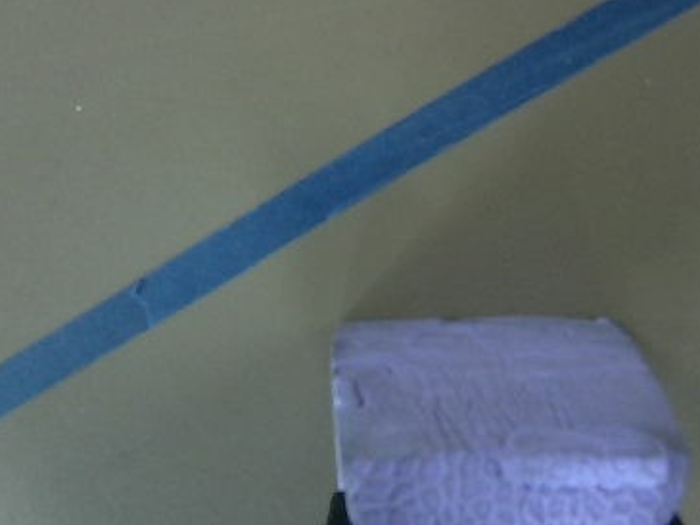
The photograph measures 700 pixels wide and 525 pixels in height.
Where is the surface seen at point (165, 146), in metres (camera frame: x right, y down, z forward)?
(-0.037, -0.024, 0.183)

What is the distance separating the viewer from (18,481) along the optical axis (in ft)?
0.666

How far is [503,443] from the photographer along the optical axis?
5.44 inches

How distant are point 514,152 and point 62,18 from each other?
0.308 ft

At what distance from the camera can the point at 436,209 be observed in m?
0.183

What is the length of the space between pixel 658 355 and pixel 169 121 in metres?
0.114

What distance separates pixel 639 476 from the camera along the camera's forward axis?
0.133 m

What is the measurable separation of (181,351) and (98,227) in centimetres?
3.1

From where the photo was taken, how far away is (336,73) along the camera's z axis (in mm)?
178

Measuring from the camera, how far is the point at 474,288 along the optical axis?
0.187 metres

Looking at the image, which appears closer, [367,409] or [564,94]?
[367,409]

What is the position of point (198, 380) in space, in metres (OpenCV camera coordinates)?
(-0.032, 0.025, 0.195)

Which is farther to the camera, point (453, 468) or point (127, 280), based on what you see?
point (127, 280)

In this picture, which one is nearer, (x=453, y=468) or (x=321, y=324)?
(x=453, y=468)

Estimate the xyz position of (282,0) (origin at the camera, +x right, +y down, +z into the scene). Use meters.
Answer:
(-0.013, -0.052, 0.175)

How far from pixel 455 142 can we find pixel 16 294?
3.81 inches

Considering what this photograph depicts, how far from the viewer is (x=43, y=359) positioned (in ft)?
0.642

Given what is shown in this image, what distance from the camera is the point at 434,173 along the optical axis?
182 mm

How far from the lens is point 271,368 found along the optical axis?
194mm

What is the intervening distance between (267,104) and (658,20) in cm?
8.1

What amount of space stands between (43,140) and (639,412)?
4.98 inches
